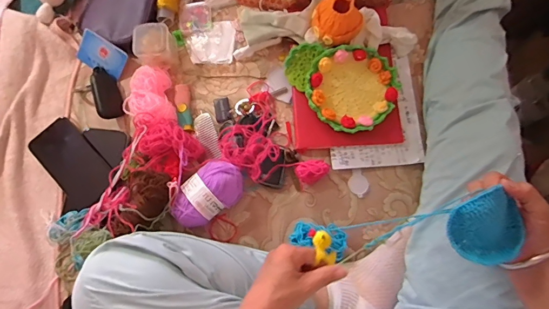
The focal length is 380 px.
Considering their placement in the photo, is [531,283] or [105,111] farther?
[105,111]

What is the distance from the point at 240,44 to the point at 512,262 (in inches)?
20.40

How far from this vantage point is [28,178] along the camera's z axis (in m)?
0.602

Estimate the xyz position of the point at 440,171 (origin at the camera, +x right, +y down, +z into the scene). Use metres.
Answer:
(0.251, 0.026, 0.567)

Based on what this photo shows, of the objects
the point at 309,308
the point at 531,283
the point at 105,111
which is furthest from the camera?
the point at 105,111

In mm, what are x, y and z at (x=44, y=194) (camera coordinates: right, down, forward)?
(-366, 63, 595)

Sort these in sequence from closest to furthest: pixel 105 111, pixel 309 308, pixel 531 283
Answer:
pixel 531 283, pixel 309 308, pixel 105 111

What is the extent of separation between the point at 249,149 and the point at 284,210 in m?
0.113

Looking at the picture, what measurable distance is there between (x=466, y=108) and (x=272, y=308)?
0.414m

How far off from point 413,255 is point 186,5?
55.8 cm

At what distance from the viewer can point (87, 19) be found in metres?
0.672

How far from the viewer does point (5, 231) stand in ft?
1.890

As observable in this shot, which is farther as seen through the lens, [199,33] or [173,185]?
[199,33]

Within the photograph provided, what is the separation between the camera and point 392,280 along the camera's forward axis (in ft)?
1.769

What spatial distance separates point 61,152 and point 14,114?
4.14 inches

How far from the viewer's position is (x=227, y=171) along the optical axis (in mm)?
559

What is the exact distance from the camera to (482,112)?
1.808 feet

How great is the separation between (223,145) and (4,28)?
424mm

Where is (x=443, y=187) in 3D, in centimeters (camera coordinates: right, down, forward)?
(24.8, 4.8, 55.1)

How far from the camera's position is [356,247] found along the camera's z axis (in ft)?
1.958

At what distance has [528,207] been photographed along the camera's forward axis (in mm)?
404

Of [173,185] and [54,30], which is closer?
[173,185]

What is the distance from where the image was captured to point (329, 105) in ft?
2.059
